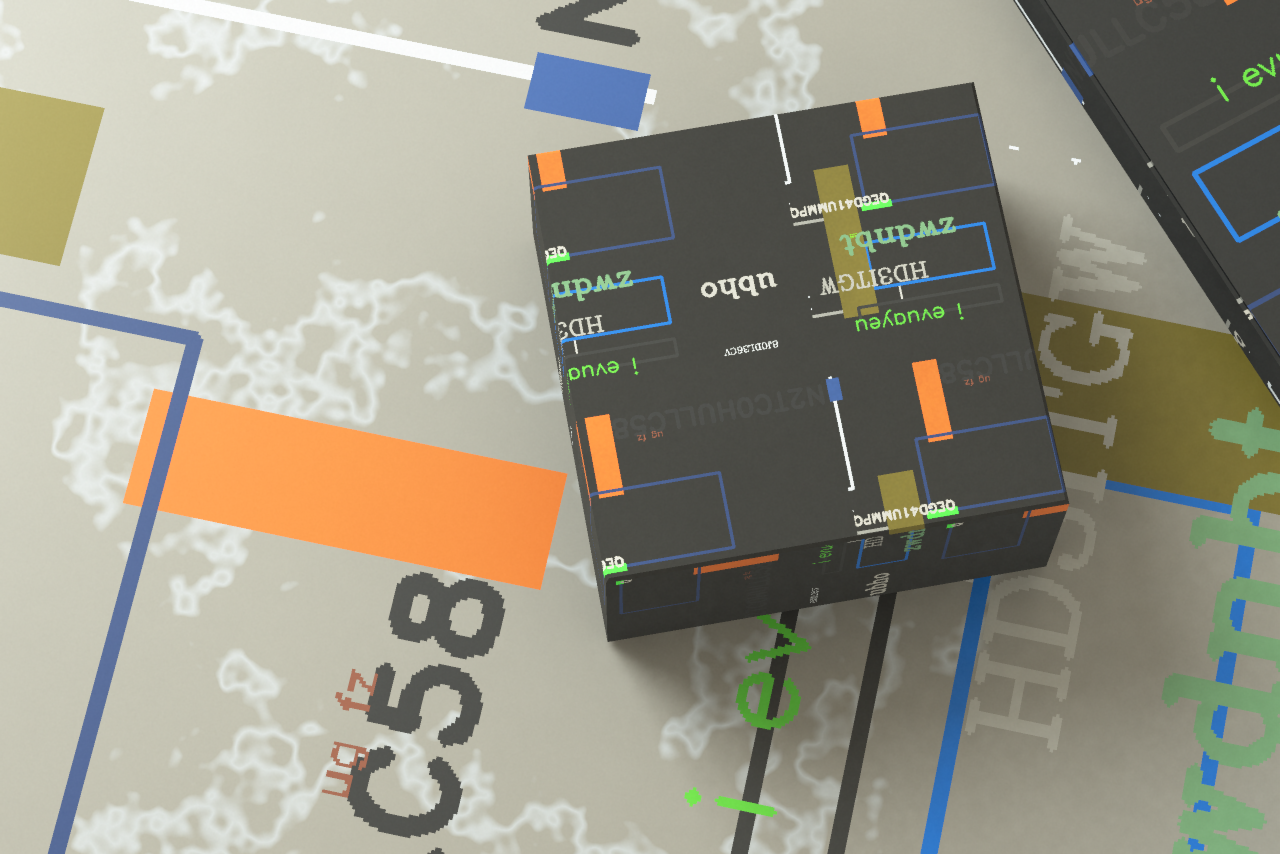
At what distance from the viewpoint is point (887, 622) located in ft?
2.703

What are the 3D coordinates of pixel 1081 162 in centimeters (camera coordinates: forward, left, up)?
(85.9, -10.3, 6.2)

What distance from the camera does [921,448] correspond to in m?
0.786

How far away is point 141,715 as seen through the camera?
817 millimetres

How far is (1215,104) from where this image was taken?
0.846 metres

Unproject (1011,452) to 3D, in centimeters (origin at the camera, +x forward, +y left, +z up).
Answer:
(78.6, -7.9, -0.5)

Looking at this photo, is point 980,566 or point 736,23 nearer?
point 980,566

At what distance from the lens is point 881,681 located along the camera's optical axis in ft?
2.689

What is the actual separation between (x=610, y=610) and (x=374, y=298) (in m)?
0.102

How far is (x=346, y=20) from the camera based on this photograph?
0.871m

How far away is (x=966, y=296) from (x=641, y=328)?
0.071 metres

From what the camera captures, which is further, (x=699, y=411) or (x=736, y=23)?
(x=736, y=23)

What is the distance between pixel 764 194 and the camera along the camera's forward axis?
2.640 feet

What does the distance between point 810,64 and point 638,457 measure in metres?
0.129

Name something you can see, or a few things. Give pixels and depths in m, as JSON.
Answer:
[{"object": "box", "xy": [794, 361], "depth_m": 0.792}]

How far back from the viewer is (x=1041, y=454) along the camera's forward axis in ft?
2.577

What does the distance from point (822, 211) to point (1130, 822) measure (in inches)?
5.91
